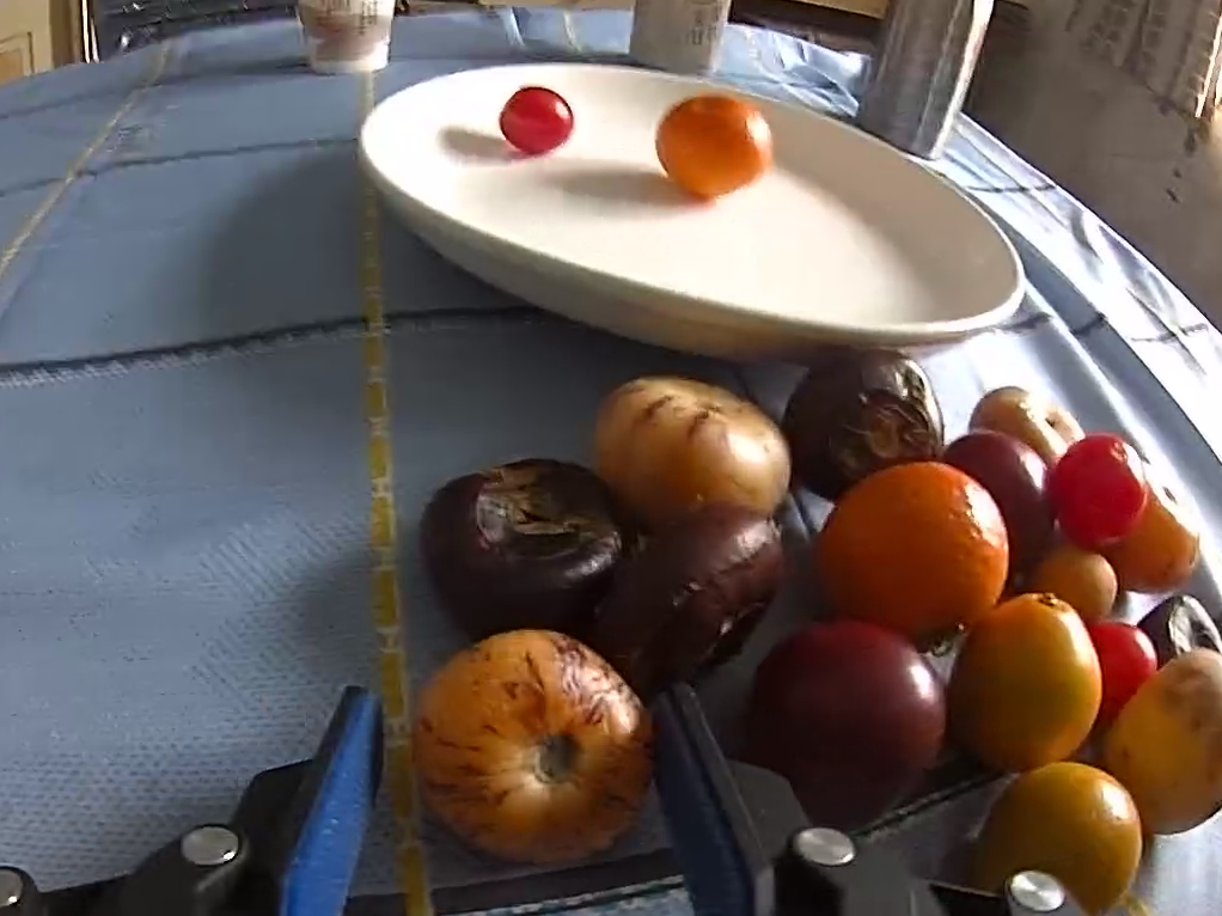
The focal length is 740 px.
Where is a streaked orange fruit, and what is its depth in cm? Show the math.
Location: (526, 750)
Opposite edges: (414, 746), (651, 746)
Size in pixels = 651 - 414 = 237 px
Actual size: about 3.8 cm
Depth = focal length * actual size / size in pixels = 740 * 3.8 / 237 = 11.9 cm
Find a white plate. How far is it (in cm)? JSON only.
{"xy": [885, 301], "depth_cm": 24.0}
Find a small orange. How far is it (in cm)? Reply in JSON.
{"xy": [714, 146], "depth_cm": 25.7}
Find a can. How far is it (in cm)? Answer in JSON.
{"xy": [682, 26], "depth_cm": 40.3}
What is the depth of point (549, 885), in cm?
12.0
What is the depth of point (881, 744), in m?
0.111
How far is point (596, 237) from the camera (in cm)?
25.1
